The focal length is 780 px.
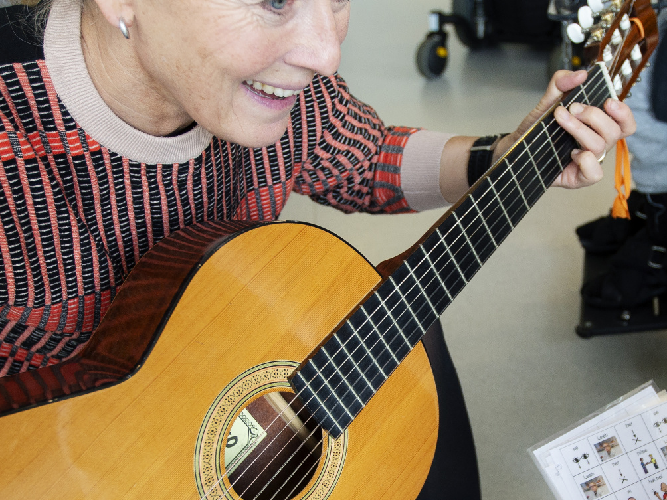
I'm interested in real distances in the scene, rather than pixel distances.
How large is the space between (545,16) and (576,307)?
182 centimetres

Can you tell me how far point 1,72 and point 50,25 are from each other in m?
0.08

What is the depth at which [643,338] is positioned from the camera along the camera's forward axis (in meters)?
1.98

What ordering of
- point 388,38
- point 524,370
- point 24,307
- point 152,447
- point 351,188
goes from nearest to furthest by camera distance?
point 152,447, point 24,307, point 351,188, point 524,370, point 388,38

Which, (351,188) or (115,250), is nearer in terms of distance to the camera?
(115,250)

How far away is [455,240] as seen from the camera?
102cm

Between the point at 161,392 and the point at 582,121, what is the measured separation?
678mm

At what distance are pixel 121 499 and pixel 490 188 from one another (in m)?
0.60

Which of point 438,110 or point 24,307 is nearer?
point 24,307

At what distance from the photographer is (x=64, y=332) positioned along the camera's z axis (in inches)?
42.2

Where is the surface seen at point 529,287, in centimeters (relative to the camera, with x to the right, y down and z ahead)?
(58, 11, 224)

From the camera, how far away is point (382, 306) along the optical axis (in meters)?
0.98

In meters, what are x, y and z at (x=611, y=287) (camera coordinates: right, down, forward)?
(0.68, 0.09, 1.81)

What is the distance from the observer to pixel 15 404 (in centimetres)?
82

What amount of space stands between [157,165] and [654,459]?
0.84 metres

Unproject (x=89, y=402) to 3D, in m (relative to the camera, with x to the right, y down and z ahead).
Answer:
(-0.25, 0.16, 0.85)

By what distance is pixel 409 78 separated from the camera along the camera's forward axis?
150 inches

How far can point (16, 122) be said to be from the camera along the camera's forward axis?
96 cm

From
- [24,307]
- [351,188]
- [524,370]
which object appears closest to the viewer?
[24,307]

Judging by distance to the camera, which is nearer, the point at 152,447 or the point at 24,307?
the point at 152,447

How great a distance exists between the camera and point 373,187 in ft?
4.37

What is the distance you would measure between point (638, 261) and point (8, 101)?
137cm

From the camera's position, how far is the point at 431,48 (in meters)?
3.70
